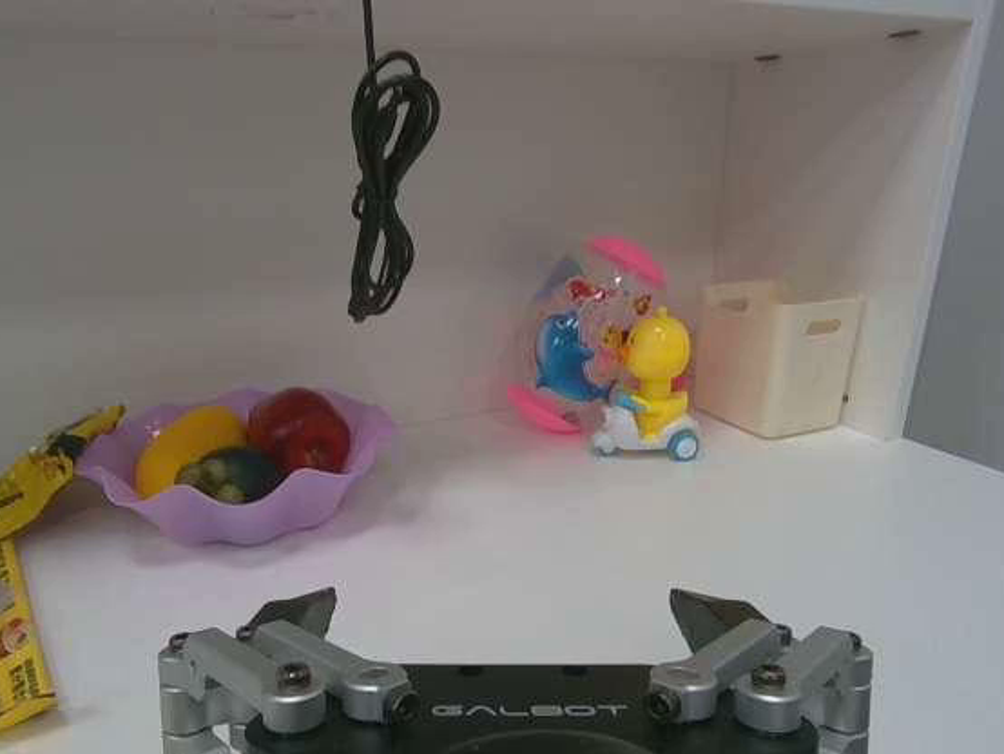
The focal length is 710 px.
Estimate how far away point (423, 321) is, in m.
0.665
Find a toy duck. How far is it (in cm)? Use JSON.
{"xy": [646, 385], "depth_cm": 58.4}
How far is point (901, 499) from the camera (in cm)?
52.6
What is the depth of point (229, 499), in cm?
45.4
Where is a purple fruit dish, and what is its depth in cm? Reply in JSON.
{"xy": [234, 461], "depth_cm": 46.3}
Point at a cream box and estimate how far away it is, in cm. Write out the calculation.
Pixel: (780, 354)
Endpoints: (759, 435), (783, 303)
Span in pixels = √((783 - 759)² + (435 - 303)²) = 134 px
Physical span ≈ 12.0 cm
Depth = focal length × physical span / span in pixels = 710 × 12.0 / 134 = 63.6 cm
